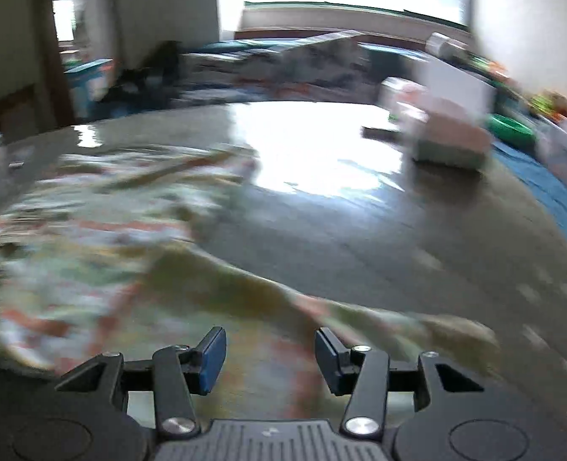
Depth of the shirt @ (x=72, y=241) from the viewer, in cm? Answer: Approx. 26.1 cm.
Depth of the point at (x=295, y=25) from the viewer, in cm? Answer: Approx. 223.4 cm.
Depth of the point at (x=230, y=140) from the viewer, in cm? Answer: Approx. 43.9 cm.
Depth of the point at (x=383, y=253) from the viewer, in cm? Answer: Approx. 24.6 cm.
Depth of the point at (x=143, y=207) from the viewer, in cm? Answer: Approx. 30.0 cm.
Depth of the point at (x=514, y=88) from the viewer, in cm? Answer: Approx. 166.7 cm.
